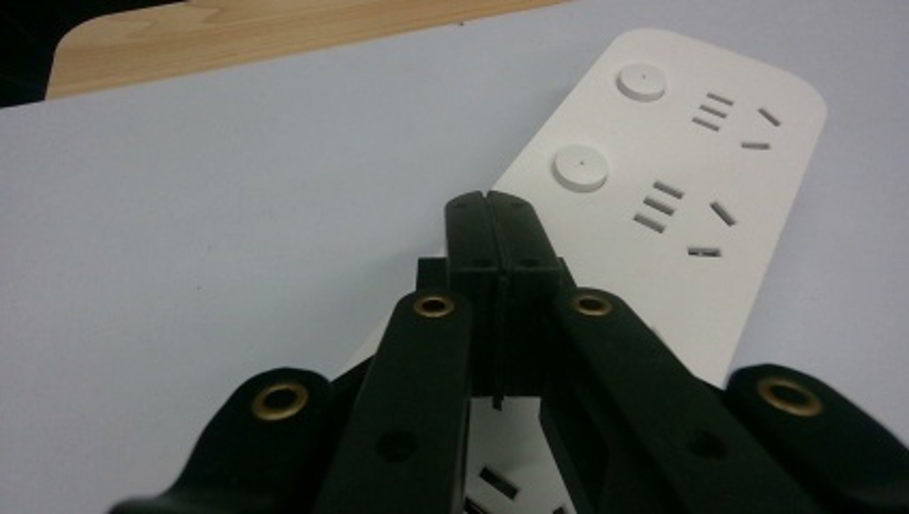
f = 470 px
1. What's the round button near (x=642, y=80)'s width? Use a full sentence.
Measured across, the round button near (x=642, y=80) comes to 14 mm.
